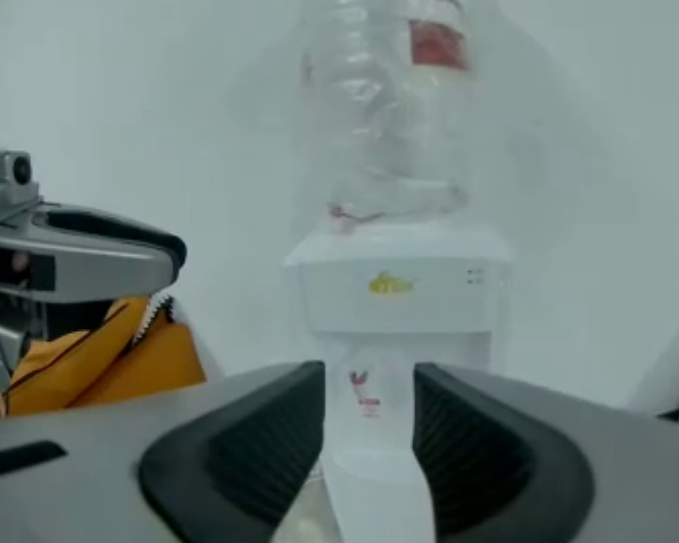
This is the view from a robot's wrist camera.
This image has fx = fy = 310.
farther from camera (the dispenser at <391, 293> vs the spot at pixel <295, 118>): the spot at pixel <295, 118>
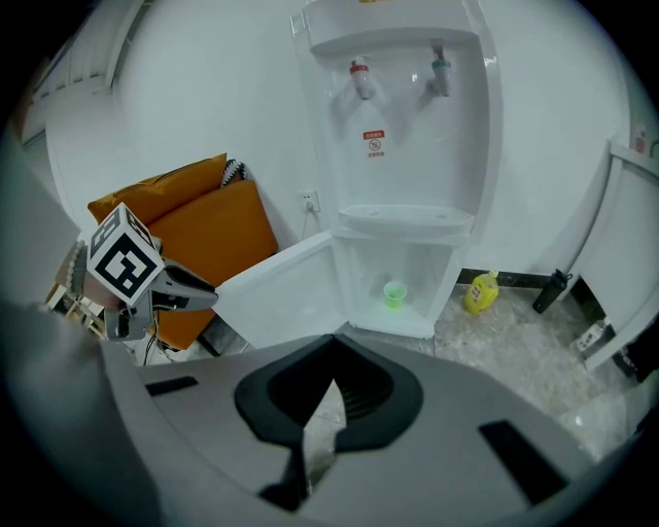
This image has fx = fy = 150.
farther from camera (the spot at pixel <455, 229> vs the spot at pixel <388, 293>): the spot at pixel <388, 293>
